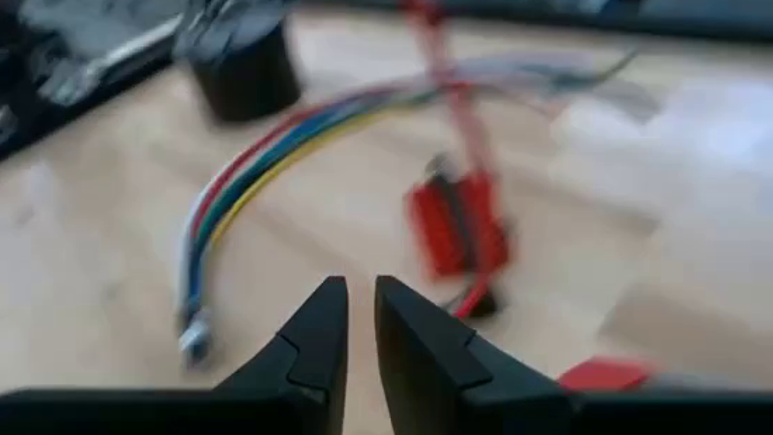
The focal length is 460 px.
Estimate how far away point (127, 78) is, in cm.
58.7
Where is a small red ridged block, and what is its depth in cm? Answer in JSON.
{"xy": [433, 225], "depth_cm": 26.0}
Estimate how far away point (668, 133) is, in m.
0.29
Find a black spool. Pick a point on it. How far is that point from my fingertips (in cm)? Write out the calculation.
Where the fingertips would meet: at (366, 295), depth ≈ 10.9 cm
Black spool: at (236, 51), depth ≈ 38.4 cm
Ahead = object depth − fingertip depth = 38.4 − 10.9 = 27.5 cm
Right of the fingertips ≈ -8.2 cm
Down from the fingertips ≈ -15.8 cm
Straight-line distance = √(ahead² + right² + down²) = √(27.5² + (-8.2)² + (-15.8)²) = 32.8 cm
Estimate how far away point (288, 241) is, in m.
0.30
